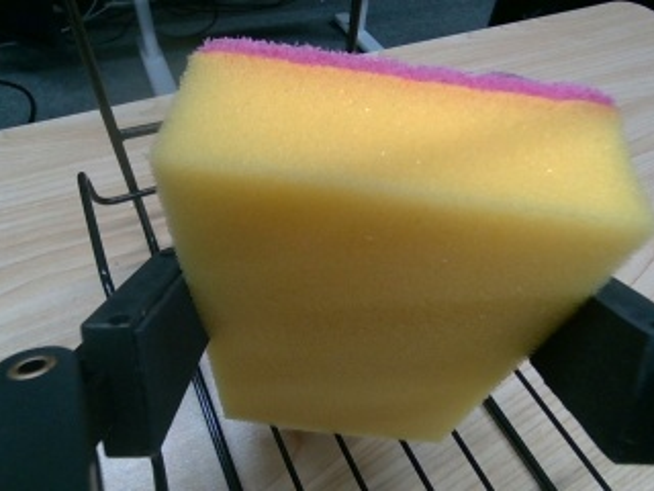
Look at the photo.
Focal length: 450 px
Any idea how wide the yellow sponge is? 0.058 metres.
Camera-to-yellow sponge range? 0.059 metres.
